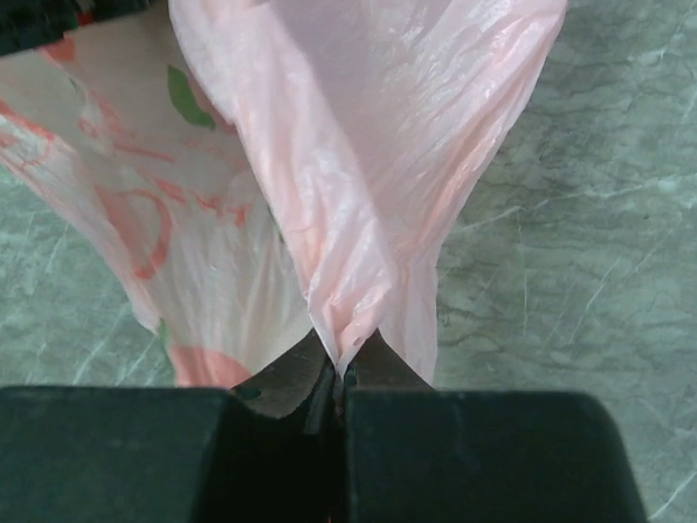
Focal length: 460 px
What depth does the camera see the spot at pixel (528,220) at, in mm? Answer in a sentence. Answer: From the viewpoint of this photo, the spot at pixel (528,220) is 240 mm away.
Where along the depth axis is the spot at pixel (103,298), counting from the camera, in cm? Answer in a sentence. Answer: The estimated depth of the spot at pixel (103,298) from the camera is 31.6 cm.
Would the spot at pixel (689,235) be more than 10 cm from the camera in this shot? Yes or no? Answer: yes
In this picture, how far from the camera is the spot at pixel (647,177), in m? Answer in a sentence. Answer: Measured from the camera, the spot at pixel (647,177) is 0.225 m away.
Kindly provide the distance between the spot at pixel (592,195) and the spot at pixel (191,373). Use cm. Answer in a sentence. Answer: The spot at pixel (592,195) and the spot at pixel (191,373) are 25.6 cm apart.
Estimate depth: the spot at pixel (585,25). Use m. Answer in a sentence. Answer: The spot at pixel (585,25) lies at roughly 0.233 m from the camera.
